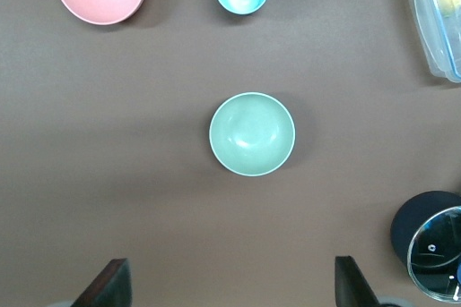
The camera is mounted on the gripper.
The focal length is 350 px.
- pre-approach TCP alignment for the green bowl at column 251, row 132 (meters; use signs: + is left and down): [-0.006, -0.016]
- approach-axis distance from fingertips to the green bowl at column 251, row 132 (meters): 0.429
